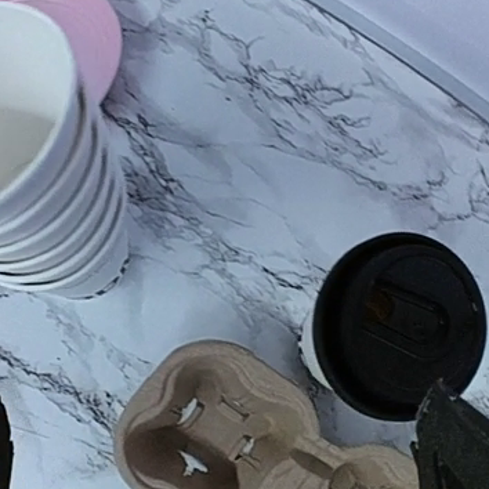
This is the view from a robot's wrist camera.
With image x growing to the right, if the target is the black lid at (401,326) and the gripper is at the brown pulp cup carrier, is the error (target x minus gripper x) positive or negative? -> Positive
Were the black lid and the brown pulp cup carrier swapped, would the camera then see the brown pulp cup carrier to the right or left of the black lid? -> Right
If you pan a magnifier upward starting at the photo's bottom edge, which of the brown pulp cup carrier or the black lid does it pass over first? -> The brown pulp cup carrier
